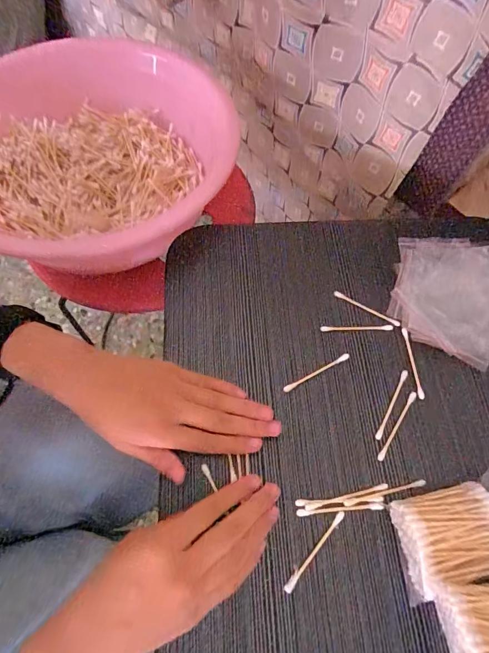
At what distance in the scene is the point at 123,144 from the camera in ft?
1.74

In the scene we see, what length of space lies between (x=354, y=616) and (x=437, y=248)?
13.64 inches

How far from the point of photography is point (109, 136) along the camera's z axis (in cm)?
52.1

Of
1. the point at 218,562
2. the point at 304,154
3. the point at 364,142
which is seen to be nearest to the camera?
the point at 218,562

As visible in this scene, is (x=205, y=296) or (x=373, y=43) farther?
(x=373, y=43)

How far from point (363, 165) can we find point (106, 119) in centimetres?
36.2

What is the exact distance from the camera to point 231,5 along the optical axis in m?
0.55

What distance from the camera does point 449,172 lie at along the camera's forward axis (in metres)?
0.49

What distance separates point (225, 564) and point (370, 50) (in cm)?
54.1

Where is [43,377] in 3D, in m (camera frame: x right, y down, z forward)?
(-0.160, 0.041, 0.310)

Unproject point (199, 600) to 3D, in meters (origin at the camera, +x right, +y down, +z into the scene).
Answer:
(-0.030, 0.181, 0.256)

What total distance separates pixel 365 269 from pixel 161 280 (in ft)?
0.79

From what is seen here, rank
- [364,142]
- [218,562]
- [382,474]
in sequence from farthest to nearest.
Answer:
1. [364,142]
2. [382,474]
3. [218,562]

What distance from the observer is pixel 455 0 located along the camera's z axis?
0.38 metres

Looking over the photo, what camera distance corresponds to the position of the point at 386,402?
1.151 ft

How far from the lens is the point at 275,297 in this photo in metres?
0.39

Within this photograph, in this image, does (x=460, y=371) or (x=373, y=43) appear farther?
(x=373, y=43)

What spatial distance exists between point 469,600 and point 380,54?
526 millimetres

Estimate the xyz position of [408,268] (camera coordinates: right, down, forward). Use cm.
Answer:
(16.8, -6.0, 39.8)

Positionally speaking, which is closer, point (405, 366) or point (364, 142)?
point (405, 366)

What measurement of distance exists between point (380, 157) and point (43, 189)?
436 millimetres

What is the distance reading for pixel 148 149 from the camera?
51.0 cm

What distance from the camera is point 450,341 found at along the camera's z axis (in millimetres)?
370
